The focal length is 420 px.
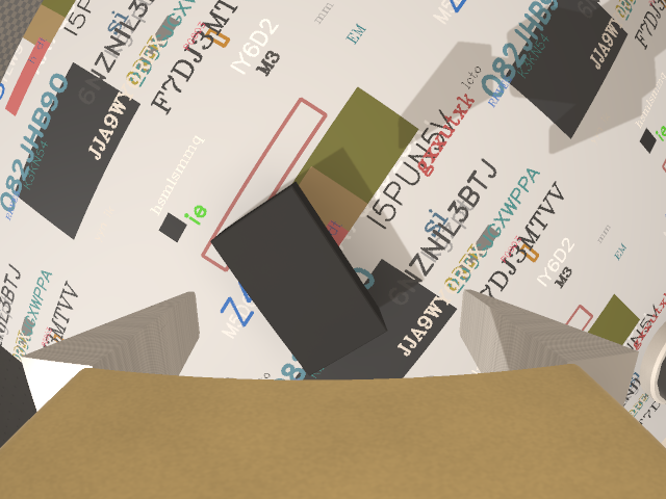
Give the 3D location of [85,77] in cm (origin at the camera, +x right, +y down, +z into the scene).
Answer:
(-16.7, -11.7, 23.4)

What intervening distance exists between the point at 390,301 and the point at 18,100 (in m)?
0.308

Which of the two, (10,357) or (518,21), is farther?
(10,357)

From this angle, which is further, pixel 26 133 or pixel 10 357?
pixel 10 357

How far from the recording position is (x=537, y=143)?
255 mm

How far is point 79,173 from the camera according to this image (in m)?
0.249

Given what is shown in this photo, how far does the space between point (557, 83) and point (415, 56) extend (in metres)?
0.103

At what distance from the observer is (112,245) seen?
0.261m

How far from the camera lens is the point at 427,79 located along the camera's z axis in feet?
0.802

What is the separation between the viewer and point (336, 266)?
23.0cm

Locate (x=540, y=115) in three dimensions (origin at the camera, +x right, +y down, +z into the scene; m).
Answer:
(0.141, -0.090, 0.251)

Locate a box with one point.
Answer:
[300, 280]

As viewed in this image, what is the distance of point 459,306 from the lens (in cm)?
28.0

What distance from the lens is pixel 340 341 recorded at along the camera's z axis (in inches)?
9.45

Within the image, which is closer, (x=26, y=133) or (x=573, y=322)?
(x=26, y=133)

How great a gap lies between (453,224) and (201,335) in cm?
18.6

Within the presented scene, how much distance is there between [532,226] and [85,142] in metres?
0.311

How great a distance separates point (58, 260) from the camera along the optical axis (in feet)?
0.860
